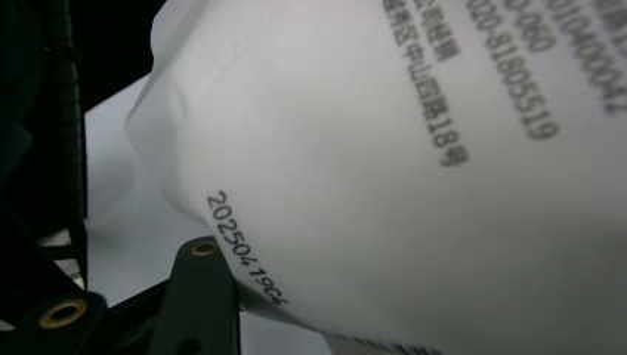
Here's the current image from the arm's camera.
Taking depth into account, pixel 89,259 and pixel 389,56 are 24 cm apart.
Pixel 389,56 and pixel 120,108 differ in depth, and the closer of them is pixel 389,56.
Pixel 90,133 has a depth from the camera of 32 cm.
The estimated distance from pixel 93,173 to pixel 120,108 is 10 cm.
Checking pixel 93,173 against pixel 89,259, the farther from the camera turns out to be pixel 93,173.
